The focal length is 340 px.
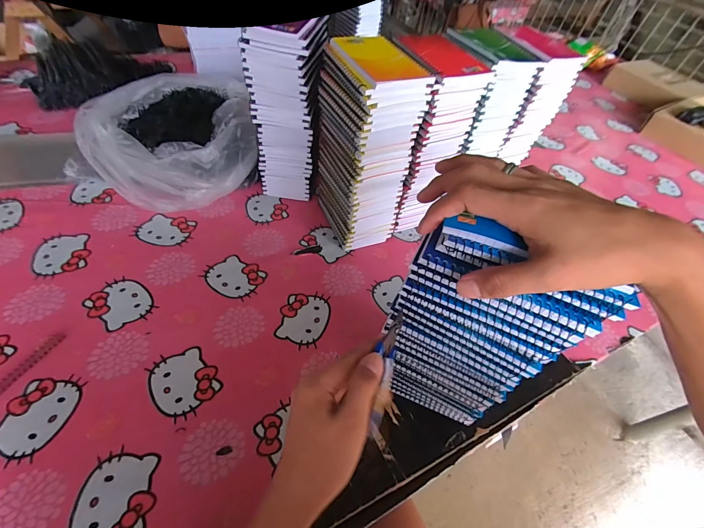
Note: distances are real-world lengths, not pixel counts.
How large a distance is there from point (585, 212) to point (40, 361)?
59.0 cm

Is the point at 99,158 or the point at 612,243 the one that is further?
the point at 99,158

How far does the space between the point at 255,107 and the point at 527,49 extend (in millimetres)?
417

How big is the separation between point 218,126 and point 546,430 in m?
1.517

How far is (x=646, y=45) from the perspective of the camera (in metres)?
1.440

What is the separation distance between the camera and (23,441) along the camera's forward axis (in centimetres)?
36.7

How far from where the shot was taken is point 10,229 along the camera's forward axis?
55.7cm

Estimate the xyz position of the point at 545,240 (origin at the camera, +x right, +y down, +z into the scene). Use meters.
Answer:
(0.120, -0.014, 0.210)

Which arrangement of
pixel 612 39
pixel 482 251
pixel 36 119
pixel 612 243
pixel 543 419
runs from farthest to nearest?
pixel 612 39 → pixel 543 419 → pixel 36 119 → pixel 482 251 → pixel 612 243

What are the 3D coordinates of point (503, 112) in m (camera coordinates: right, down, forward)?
(0.239, -0.238, 0.536)

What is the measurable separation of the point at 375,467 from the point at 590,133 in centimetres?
111.1

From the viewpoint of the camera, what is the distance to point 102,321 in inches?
18.21

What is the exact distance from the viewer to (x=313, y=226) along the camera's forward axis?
2.051 feet

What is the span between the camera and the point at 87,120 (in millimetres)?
593

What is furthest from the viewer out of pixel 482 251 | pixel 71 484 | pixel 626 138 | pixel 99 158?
pixel 626 138

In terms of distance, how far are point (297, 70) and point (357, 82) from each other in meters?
0.130

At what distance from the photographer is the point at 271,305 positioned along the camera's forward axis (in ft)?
1.669

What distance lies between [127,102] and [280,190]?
339 mm

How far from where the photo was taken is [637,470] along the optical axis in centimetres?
133.6

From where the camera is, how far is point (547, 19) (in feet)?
5.755

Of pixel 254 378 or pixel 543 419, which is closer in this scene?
pixel 254 378

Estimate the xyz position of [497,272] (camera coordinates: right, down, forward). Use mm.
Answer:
(94, 5, 218)
